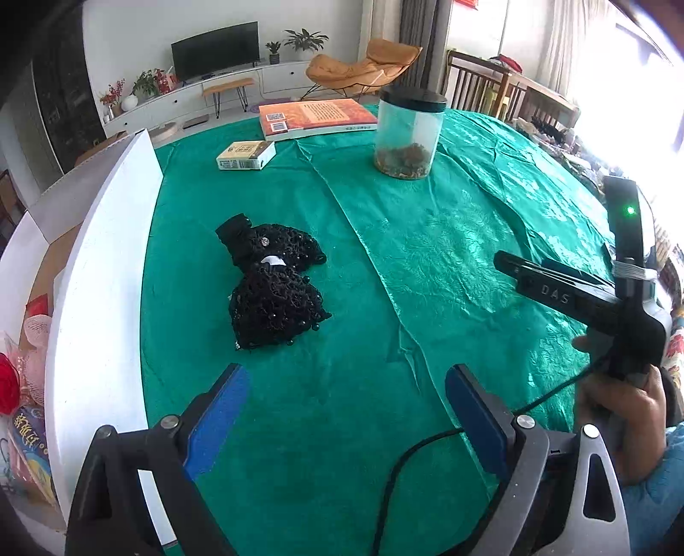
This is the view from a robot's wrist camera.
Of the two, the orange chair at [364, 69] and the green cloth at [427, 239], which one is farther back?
orange chair
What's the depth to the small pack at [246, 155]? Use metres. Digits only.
0.304
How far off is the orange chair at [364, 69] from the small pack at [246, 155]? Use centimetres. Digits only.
171.8
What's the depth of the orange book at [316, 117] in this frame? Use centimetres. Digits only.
38.9
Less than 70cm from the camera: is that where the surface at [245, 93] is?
No
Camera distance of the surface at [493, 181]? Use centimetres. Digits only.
34.6
